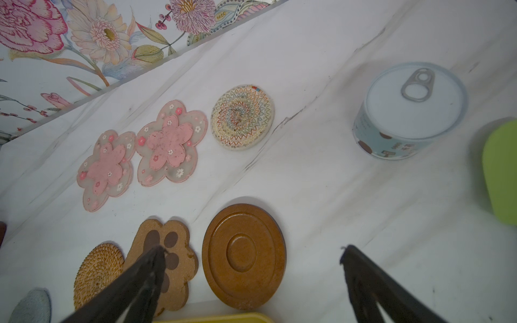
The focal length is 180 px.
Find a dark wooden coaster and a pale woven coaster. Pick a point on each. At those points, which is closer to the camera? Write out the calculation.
Dark wooden coaster: pixel (243, 256), depth ≈ 22.4 cm
Pale woven coaster: pixel (242, 117), depth ≈ 28.1 cm
Compare the depths: 22.4 < 28.1
Closer: dark wooden coaster
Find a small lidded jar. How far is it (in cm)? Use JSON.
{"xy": [411, 112], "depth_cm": 16.0}
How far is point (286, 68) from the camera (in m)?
0.287
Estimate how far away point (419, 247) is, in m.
0.178
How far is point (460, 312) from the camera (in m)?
0.158
